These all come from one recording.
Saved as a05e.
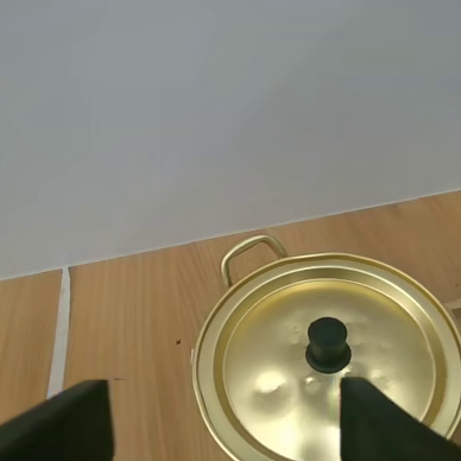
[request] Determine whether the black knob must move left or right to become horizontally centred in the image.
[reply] left
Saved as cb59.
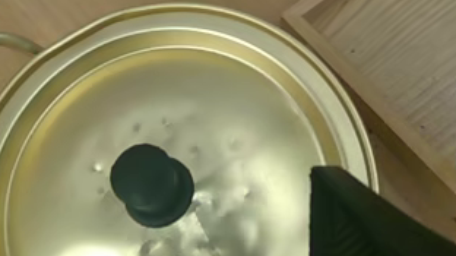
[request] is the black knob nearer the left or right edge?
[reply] left
